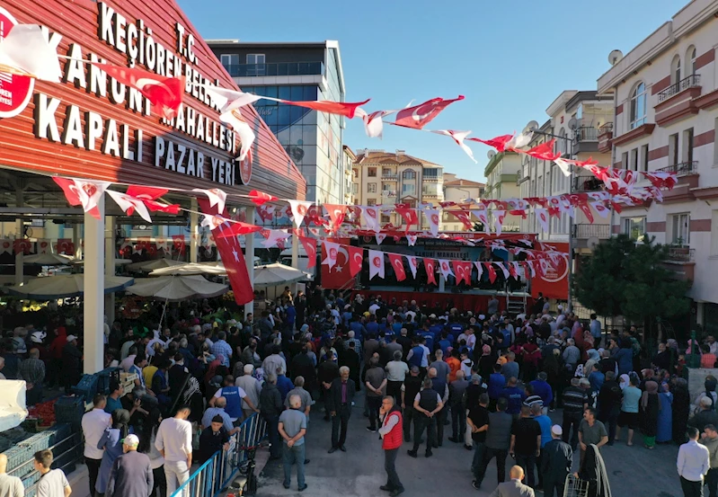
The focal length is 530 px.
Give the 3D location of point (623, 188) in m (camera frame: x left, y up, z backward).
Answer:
(-7.84, 1.79, -15.85)

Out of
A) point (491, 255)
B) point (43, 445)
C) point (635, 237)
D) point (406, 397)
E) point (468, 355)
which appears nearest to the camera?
point (43, 445)

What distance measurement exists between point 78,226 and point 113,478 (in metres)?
27.2

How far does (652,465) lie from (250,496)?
724 cm

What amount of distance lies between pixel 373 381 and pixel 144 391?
419cm

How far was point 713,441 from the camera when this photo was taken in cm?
823

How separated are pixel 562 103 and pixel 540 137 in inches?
224

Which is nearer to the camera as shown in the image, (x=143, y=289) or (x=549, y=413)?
(x=549, y=413)

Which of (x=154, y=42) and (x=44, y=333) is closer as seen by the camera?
(x=154, y=42)

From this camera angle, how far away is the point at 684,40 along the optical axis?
55.0 feet

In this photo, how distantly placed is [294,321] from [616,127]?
1558 centimetres

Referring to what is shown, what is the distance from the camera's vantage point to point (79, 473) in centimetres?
797

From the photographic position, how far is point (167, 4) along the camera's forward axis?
1170cm

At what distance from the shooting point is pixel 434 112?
7090 millimetres

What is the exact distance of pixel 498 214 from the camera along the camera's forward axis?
56.9 ft

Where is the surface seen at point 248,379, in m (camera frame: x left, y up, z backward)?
(1.97, -2.34, -9.53)

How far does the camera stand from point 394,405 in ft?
32.3

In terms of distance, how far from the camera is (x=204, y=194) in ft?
35.3

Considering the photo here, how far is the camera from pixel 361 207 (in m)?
13.5

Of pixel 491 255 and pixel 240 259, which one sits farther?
pixel 491 255

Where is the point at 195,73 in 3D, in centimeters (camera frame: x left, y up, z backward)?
(398, 426, -1299)

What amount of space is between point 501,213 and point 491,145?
382 inches

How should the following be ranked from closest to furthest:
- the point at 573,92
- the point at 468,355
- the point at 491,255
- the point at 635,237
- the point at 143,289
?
the point at 468,355 → the point at 143,289 → the point at 635,237 → the point at 491,255 → the point at 573,92
